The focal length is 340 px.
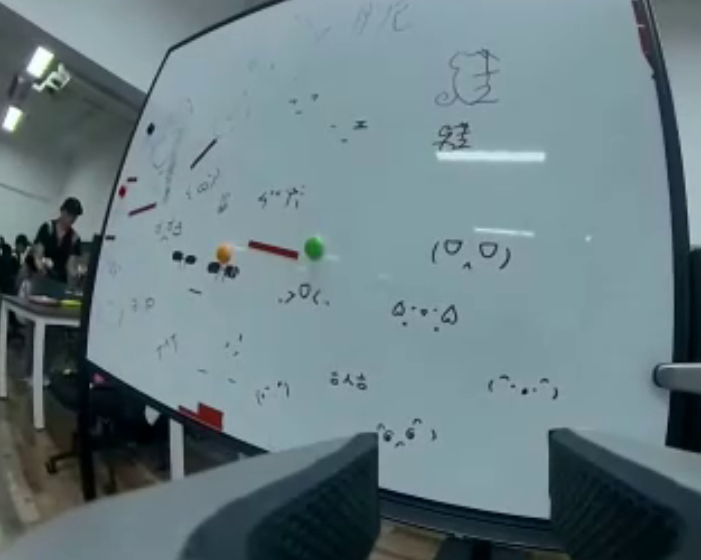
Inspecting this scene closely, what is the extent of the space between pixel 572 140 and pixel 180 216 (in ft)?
2.38

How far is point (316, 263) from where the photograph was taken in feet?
1.65

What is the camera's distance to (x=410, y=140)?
1.485 ft

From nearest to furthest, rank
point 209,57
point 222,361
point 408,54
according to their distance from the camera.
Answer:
point 408,54, point 222,361, point 209,57

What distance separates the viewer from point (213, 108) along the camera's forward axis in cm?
72.3

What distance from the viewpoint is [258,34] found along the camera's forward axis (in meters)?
0.71

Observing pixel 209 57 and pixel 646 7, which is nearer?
pixel 646 7

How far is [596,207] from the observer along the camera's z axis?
1.008 ft

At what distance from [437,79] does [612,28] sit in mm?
276

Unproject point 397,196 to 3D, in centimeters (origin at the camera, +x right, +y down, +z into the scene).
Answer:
(6.0, -11.4, 44.9)

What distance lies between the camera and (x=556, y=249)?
32.8cm

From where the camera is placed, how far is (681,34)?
102.4 centimetres

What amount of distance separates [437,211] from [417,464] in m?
0.32

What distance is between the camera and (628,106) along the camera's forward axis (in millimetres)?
295

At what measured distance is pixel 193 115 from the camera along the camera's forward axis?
0.77m

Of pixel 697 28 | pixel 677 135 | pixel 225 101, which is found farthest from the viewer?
pixel 697 28

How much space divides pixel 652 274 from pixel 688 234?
6.8 centimetres

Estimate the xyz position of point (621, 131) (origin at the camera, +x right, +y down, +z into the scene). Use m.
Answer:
(0.316, -0.188, 0.298)

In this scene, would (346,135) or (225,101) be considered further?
(225,101)

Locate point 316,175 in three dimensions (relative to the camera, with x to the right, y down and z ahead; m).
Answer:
(-0.056, -0.161, 0.531)

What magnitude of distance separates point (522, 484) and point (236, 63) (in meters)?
0.95

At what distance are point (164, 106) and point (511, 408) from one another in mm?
1063

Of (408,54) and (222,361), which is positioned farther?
(222,361)
